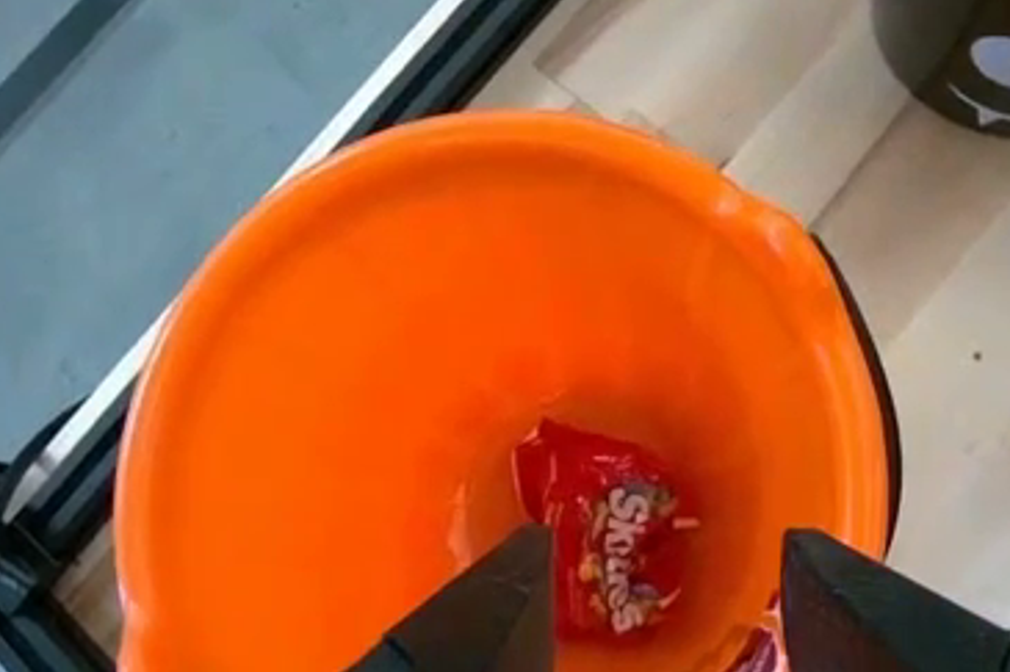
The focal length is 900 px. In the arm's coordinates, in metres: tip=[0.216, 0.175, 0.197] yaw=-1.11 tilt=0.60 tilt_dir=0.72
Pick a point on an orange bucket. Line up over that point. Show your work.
Orange bucket: pixel (308, 377)
Spot straight below the gripper: (719, 595)
Gap right in the picture ~ -0.105 m
Gap up in the picture ~ 0.056 m
Picture right, in the arm's axes = (cos(yaw), sin(yaw)) = (cos(-1.11), sin(-1.11)) = (0.445, -0.896)
Picture up, in the arm's axes = (-sin(yaw), cos(yaw)) = (0.896, 0.445)
Move = gap right * picture right + gap up * picture up = -0.105 * (0.445, -0.896) + 0.056 * (0.896, 0.445) = (0.003, 0.119) m
New position = tip + move = (0.216, 0.175) + (0.003, 0.119) = (0.219, 0.294) m
Length of the move = sqrt(0.003**2 + 0.119**2) = 0.119 m
Already lined up (within 0.02 m)? 0.119 >= 0.02, so no
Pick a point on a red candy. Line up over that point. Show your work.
Red candy: pixel (615, 537)
Spot straight below the gripper: (719, 595)
Gap right in the picture ~ -0.034 m
Gap up in the picture ~ 0.019 m
Picture right, in the arm's axes = (cos(yaw), sin(yaw)) = (cos(-1.11), sin(-1.11)) = (0.445, -0.896)
Picture up, in the arm's axes = (-sin(yaw), cos(yaw)) = (0.896, 0.445)
Move = gap right * picture right + gap up * picture up = -0.034 * (0.445, -0.896) + 0.019 * (0.896, 0.445) = (0.002, 0.039) m
New position = tip + move = (0.216, 0.175) + (0.002, 0.039) = (0.218, 0.214) m
Length of the move = sqrt(0.002**2 + 0.039**2) = 0.039 m
Already lined up (within 0.02 m)? 0.039 >= 0.02, so no
